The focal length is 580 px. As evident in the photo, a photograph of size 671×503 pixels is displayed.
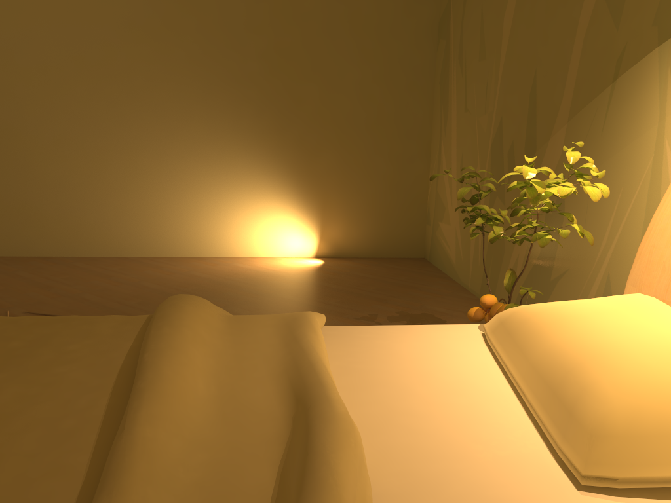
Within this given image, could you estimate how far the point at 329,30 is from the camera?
14.0 ft

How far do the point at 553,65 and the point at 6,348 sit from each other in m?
2.45

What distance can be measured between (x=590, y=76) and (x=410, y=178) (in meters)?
2.24

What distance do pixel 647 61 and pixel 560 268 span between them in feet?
3.07

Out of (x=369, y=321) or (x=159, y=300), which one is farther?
(x=159, y=300)

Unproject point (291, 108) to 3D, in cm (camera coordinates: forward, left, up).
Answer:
(433, 33, 107)

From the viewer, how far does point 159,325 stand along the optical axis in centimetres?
137

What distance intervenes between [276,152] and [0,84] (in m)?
1.96

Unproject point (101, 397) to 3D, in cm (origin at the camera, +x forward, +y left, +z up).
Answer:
(113, 45, -28)

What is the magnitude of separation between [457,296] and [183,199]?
2.15 meters

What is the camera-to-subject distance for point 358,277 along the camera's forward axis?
3.97 meters

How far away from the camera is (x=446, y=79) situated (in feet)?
13.6

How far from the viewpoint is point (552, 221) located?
266 cm

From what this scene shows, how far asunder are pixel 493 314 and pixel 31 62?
3.67m

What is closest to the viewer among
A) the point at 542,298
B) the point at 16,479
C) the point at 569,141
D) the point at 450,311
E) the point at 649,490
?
the point at 16,479

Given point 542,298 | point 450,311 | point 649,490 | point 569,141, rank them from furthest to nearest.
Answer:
point 450,311
point 542,298
point 569,141
point 649,490

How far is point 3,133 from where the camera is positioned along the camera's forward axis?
4.10 meters

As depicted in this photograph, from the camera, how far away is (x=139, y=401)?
0.98m

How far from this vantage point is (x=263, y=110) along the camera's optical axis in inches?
169

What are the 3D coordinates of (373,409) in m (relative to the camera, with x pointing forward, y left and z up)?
(1.20, -0.08, -0.33)

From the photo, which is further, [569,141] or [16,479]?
[569,141]

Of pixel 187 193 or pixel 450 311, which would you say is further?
pixel 187 193

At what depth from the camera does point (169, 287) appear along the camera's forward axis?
355cm
